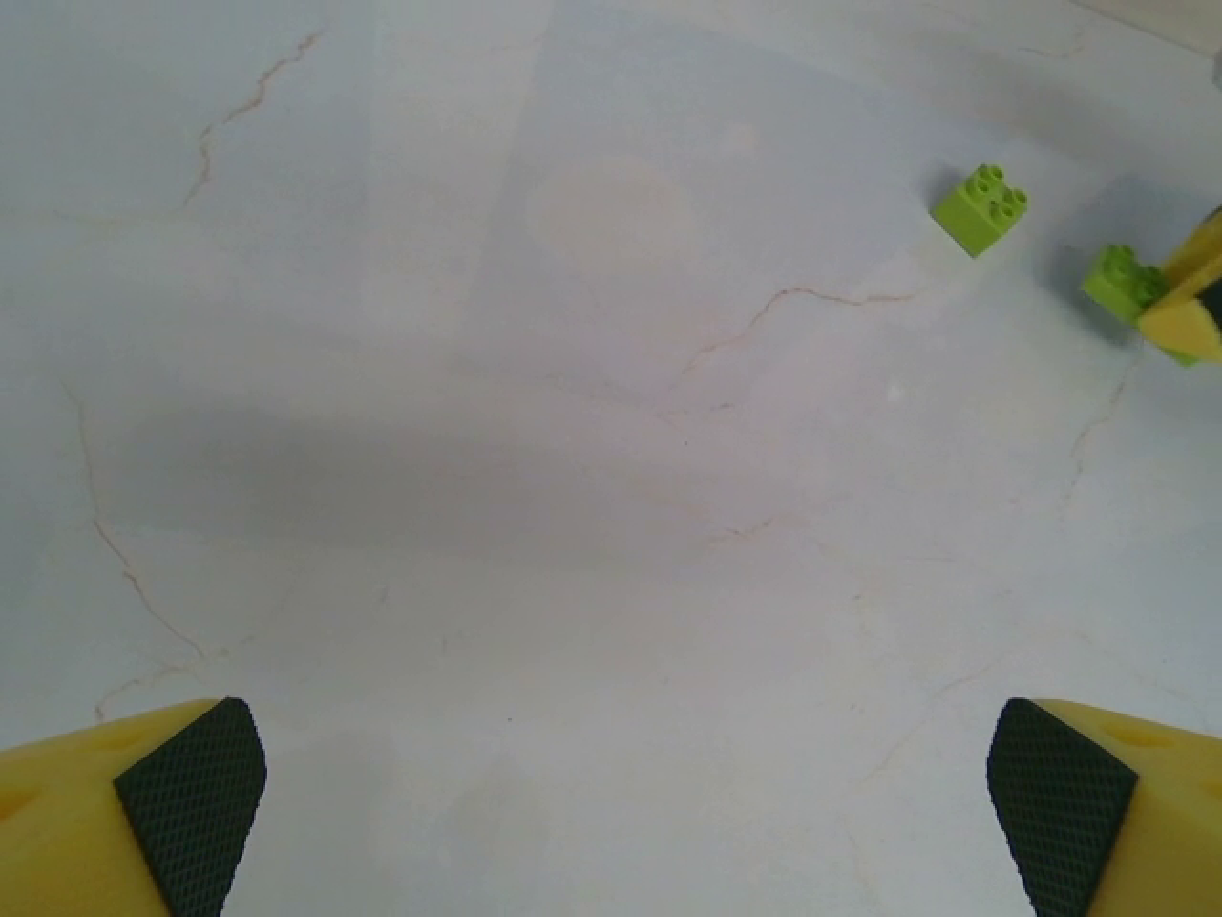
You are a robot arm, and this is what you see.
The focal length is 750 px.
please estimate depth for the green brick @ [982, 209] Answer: 35.0 cm
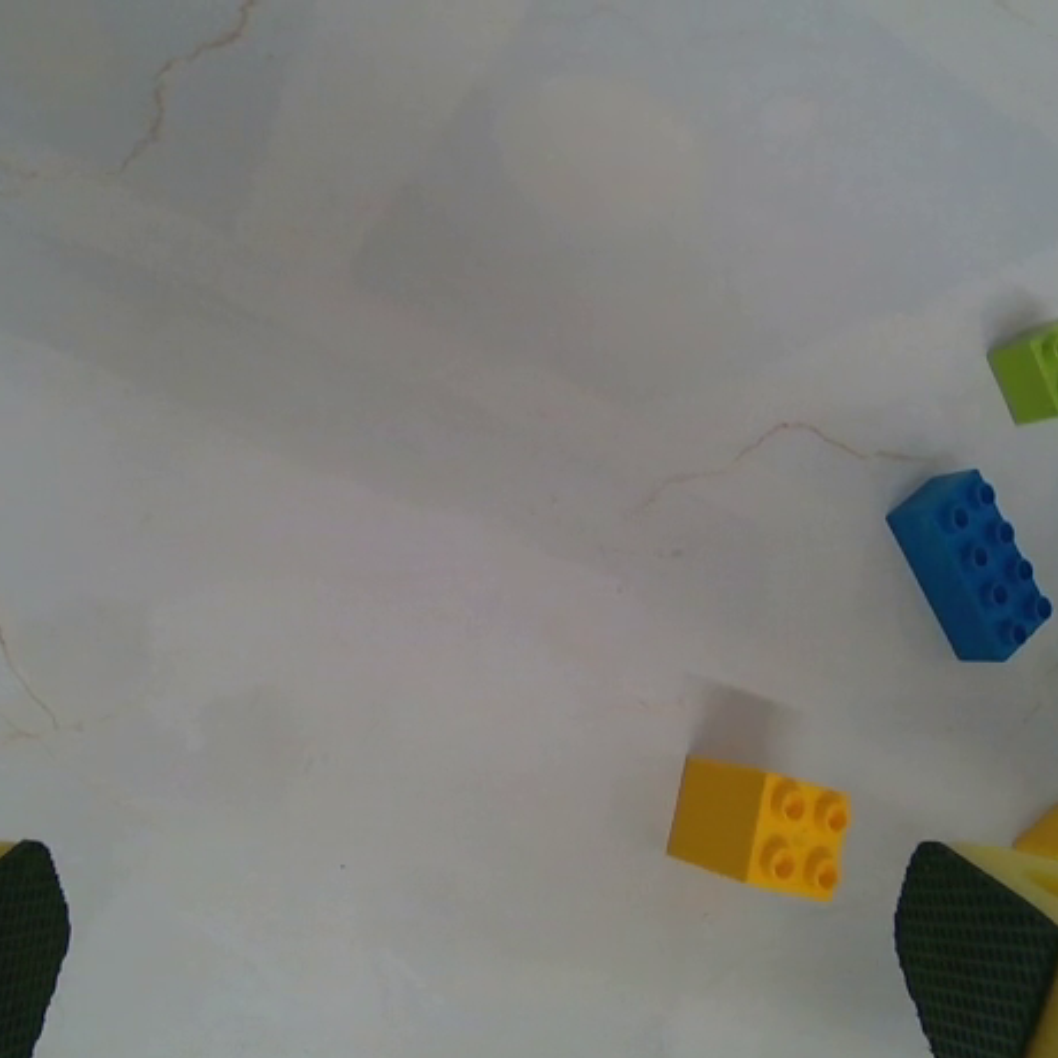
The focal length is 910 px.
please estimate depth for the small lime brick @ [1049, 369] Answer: 34.1 cm
